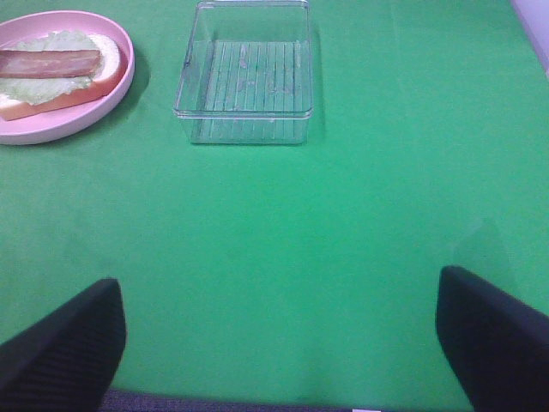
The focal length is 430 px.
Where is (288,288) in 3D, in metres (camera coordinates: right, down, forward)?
(0.011, 0.080, 0.351)

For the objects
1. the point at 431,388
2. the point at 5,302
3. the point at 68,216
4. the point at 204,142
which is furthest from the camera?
the point at 204,142

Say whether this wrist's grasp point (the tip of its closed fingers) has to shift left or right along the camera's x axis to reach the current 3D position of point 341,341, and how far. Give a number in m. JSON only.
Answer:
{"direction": "right", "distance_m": 0.051}

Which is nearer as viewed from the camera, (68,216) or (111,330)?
(111,330)

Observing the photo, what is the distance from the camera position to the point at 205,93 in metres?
0.486

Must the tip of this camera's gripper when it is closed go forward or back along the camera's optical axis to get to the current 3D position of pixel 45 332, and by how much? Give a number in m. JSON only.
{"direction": "back", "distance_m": 0.032}

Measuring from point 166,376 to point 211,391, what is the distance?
35mm

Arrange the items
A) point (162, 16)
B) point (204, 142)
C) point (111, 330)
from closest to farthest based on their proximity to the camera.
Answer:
point (111, 330) → point (204, 142) → point (162, 16)

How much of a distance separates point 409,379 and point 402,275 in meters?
0.080

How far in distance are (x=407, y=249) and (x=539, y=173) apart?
160mm

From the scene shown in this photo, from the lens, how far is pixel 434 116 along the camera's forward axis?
0.462 meters

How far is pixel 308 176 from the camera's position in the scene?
41.8cm

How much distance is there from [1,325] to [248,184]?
0.230 meters

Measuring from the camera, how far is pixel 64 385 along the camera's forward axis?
0.090 meters

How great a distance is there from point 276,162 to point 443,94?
0.208m

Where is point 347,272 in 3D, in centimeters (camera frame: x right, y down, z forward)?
(6.1, 6.8, 35.8)

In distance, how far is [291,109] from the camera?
470mm

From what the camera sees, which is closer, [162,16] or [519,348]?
[519,348]

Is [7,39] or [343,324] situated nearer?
[343,324]

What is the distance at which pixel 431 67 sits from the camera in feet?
1.667

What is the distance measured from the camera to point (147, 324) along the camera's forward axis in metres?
0.337

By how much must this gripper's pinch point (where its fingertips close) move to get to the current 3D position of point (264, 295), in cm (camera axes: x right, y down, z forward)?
(-0.8, 5.4, 22.8)

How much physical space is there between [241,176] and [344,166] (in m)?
0.102

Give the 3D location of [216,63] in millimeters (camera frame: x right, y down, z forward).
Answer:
(-70, -154, 518)

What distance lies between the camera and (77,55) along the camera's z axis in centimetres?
48.2

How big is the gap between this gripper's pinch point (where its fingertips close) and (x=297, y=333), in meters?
0.225

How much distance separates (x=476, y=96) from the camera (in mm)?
478
